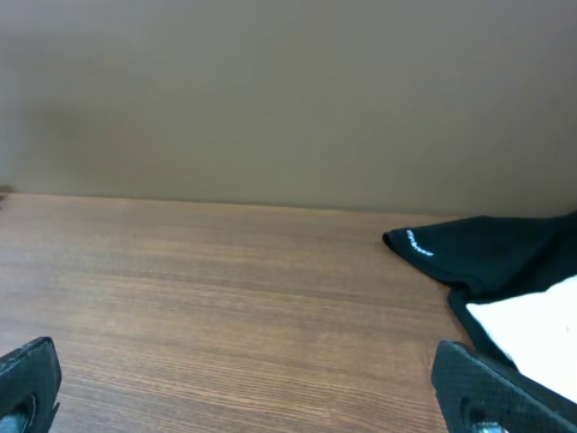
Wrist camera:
### distance camera the beige wall seen at column 259, row 96
Use a full sentence.
Measured from the camera, the beige wall seen at column 259, row 96 is 56.8 cm away.

### Range to the point at column 309, row 295? Use a full sentence.
The camera is separated from the point at column 309, row 295 by 43.0 cm.

### For the log: distance between the point at column 405, row 58 and the beige wall seen at column 259, row 96? Use a full sentence.
The straight-line distance between the point at column 405, row 58 and the beige wall seen at column 259, row 96 is 20.4 cm.

### I'd like the distance from the camera to the point at column 69, row 33. Use a full sentence.
Seen from the camera, the point at column 69, row 33 lies at a depth of 55.9 cm.

